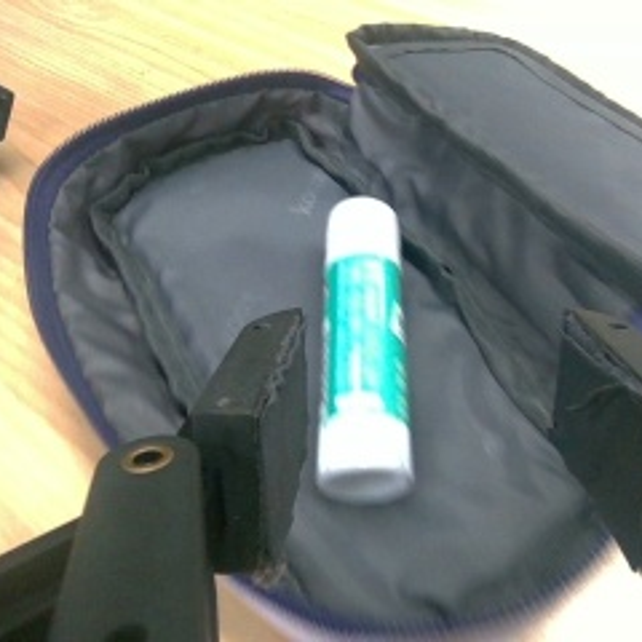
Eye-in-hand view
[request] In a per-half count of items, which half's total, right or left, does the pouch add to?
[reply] right
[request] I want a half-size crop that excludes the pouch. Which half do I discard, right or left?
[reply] right
